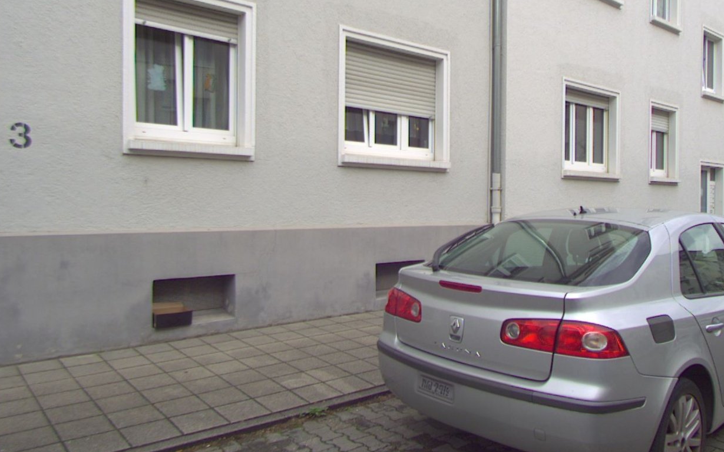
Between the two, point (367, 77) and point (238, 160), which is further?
point (367, 77)

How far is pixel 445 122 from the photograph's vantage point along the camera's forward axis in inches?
313

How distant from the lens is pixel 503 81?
843cm

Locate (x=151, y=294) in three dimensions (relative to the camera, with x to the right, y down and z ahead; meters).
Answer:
(-2.02, 0.63, 5.81)

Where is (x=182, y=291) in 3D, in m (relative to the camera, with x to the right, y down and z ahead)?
(-1.78, 0.62, 6.02)

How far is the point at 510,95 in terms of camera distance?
8435 mm

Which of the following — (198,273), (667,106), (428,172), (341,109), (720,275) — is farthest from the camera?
(667,106)

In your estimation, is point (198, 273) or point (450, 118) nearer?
point (198, 273)

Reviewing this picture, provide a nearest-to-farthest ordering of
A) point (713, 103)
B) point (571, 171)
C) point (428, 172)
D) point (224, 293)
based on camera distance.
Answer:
point (224, 293) → point (428, 172) → point (571, 171) → point (713, 103)

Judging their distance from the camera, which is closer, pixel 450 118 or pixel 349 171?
pixel 349 171

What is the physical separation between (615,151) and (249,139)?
7.17m

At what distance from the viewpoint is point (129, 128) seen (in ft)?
18.2

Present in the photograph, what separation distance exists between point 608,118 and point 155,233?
27.2ft

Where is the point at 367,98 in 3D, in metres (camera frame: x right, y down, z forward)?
(0.08, -1.55, 7.34)

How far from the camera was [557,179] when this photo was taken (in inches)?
364

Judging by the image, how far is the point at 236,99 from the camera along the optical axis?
6346 millimetres

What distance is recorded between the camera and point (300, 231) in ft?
21.5

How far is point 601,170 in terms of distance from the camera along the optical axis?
9.86 metres

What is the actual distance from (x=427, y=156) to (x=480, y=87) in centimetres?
131

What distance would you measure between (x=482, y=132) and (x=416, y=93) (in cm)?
127

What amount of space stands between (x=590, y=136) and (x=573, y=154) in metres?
0.63

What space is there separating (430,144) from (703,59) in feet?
28.2

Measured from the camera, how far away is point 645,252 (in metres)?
2.87
